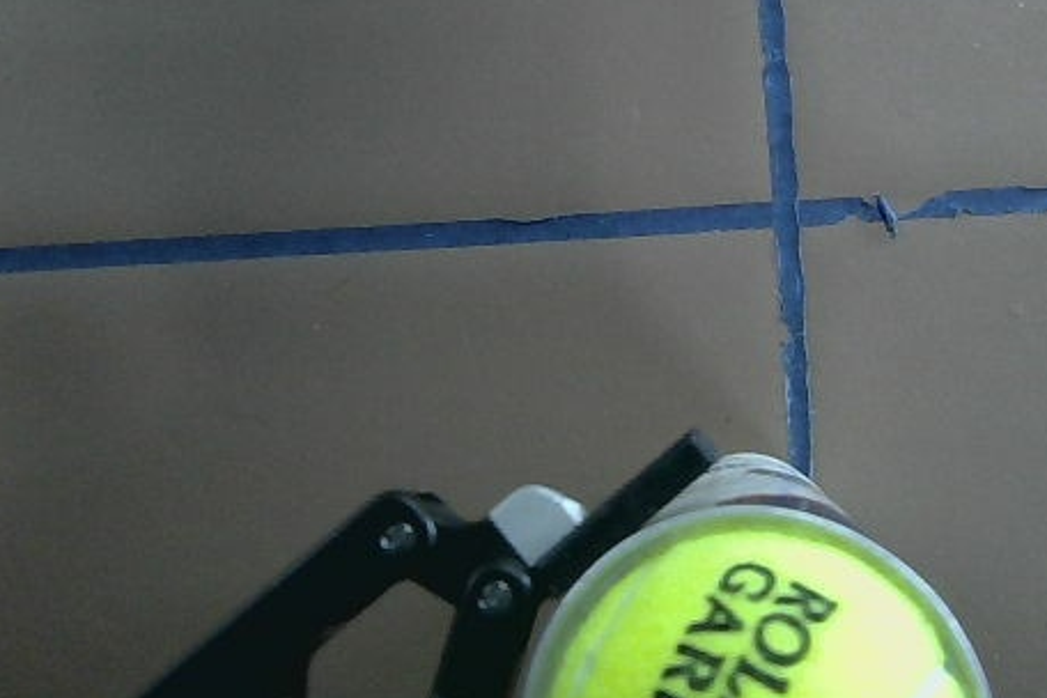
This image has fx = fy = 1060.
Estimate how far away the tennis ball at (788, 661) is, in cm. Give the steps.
Real size ≈ 5.9 cm
Endpoints: (536, 661), (974, 661)
Size in pixels = 974 - 536 = 438 px
Distance from the camera = focal length * real size / size in pixels = 1060 * 5.9 / 438 = 14.3 cm
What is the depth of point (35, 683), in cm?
38.5
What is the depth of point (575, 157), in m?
0.397
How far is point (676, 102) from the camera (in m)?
0.397
